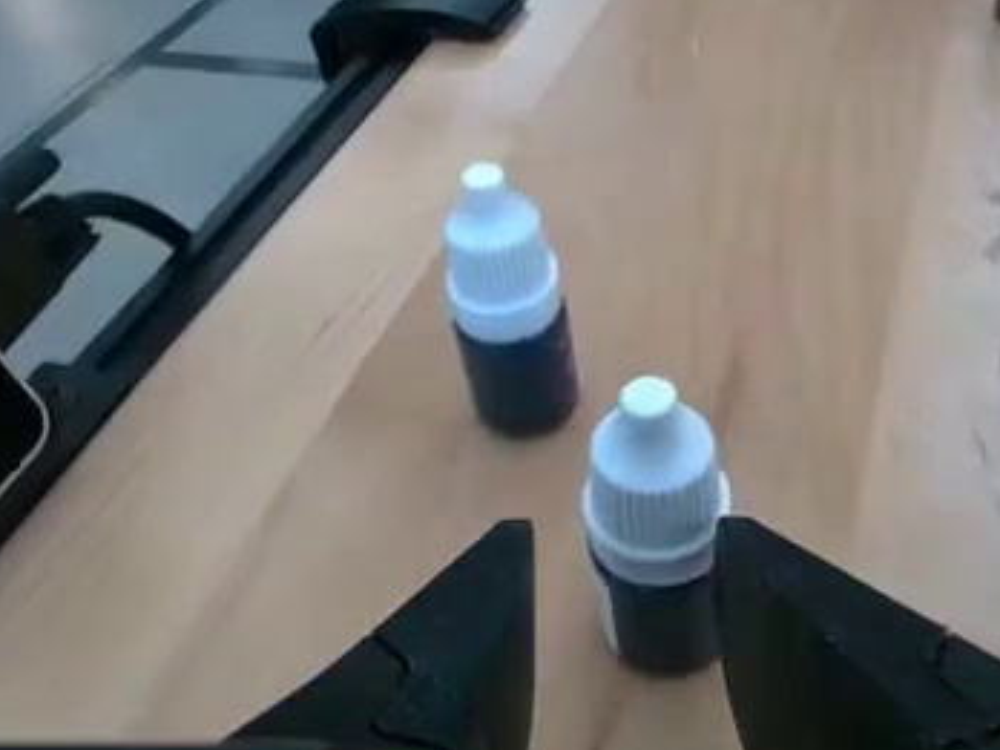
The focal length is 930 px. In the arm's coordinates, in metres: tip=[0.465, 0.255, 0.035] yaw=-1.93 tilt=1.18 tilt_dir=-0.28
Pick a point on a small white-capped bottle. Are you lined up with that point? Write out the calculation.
Small white-capped bottle: pixel (656, 564)
Spot straight below the gripper: (618, 551)
Gap right in the image: about 0.004 m
Gap up in the image: about 0.000 m
Image right, in the arm's axes = (cos(yaw), sin(yaw)) = (cos(-1.93), sin(-1.93)) = (-0.352, -0.936)
Image up, in the arm's axes = (-sin(yaw), cos(yaw)) = (0.936, -0.352)
Move = gap right * image right + gap up * image up = 0.004 * (-0.352, -0.936) + 0.000 * (0.936, -0.352) = (-0.001, -0.004) m
Goal = tip + move = (0.465, 0.255) + (-0.001, -0.004) = (0.464, 0.251) m
Length of the move = sqrt((-0.001)^2 + (-0.004)^2) = 0.004 m
Lined up (within 0.02 m)? 0.004 < 0.02, so yes
